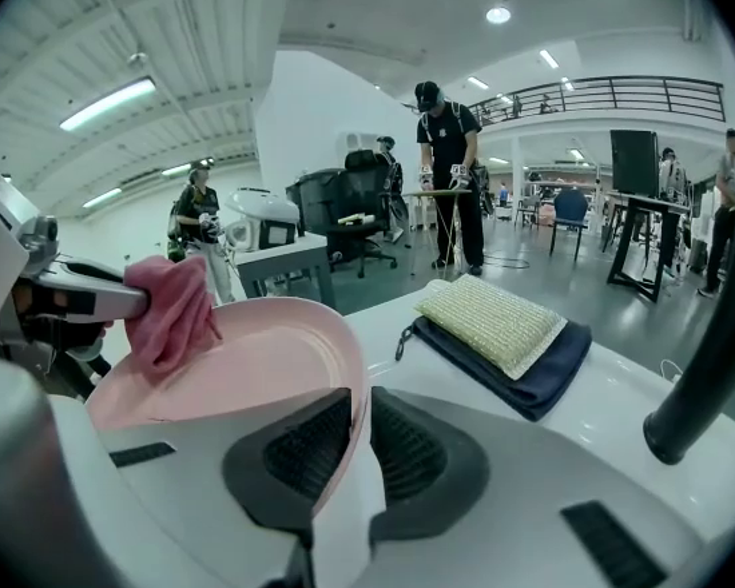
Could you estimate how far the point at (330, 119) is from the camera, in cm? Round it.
257 cm

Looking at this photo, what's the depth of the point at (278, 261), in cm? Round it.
83 cm

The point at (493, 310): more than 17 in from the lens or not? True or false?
False

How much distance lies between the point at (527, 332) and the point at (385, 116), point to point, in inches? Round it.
181 in

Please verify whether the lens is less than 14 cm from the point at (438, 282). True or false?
False

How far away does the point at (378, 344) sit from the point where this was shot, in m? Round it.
0.20 m

